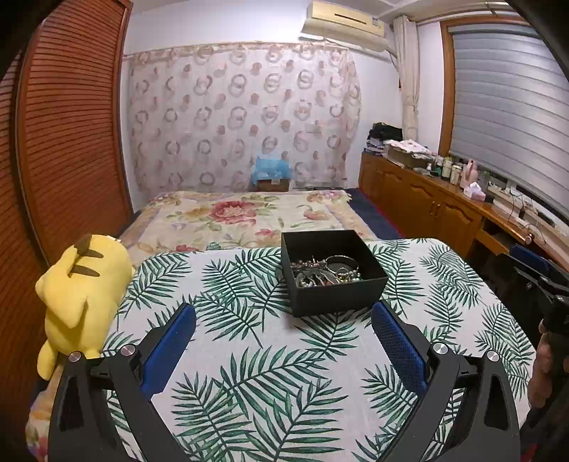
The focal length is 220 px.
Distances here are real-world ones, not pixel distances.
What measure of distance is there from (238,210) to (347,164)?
4.977 ft

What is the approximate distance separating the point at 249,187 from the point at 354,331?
6.632 ft

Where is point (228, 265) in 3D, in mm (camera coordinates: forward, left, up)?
(362, 96, -39)

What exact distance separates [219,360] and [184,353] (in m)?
0.044

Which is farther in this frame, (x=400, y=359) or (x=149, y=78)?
(x=149, y=78)

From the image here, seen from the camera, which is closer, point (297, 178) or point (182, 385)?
point (182, 385)

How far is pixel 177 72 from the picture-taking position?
1373 millimetres

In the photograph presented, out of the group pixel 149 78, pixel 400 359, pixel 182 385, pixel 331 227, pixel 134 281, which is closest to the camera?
pixel 400 359

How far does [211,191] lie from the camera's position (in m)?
2.058

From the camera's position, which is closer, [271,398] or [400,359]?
[400,359]

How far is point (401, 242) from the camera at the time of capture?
0.445 meters

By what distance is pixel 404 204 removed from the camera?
160.8 cm

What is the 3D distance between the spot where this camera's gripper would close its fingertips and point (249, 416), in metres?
0.144

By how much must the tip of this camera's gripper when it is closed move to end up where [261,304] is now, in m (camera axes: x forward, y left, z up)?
(0.164, 0.033, -0.050)

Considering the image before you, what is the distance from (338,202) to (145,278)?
4.140ft

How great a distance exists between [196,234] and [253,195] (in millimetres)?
516

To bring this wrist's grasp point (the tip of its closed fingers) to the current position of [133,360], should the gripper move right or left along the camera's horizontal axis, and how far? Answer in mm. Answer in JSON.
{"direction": "left", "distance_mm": 54}

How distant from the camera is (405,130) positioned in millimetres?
1747

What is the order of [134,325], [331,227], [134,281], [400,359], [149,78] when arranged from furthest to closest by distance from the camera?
1. [149,78]
2. [331,227]
3. [134,281]
4. [134,325]
5. [400,359]

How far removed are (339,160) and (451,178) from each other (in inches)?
45.08

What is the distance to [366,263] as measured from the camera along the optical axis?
1.068 ft

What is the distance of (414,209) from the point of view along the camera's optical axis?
1.496 metres

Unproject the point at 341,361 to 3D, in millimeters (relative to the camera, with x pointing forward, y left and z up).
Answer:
(222, -65, -138)

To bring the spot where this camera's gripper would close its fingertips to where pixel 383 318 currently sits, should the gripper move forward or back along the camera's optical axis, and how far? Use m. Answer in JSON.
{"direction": "back", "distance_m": 0.035}

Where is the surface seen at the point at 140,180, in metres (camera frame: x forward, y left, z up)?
(1.813, 1.468, 0.629)

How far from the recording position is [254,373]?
206 millimetres

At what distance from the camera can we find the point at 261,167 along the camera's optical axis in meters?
2.025
